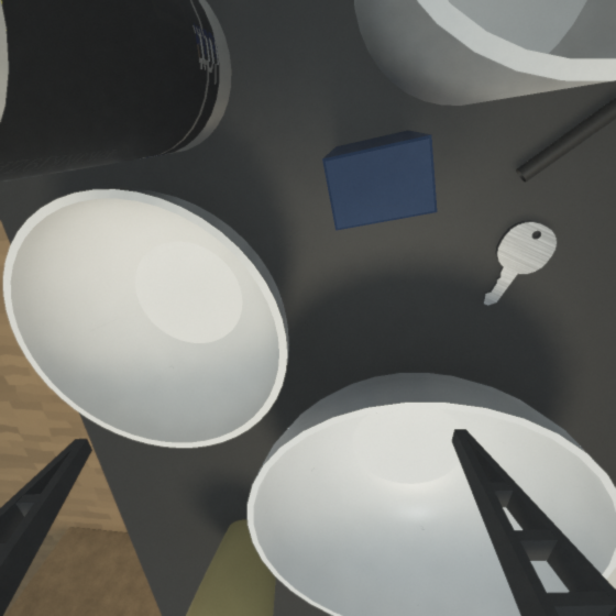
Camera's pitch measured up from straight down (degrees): 27 degrees
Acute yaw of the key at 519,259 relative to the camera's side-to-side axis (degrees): 68 degrees
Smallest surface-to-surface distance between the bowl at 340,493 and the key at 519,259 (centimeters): 4 cm
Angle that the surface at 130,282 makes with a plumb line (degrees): 54 degrees
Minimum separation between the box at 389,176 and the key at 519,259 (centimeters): 5 cm
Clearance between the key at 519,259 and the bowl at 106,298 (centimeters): 10 cm
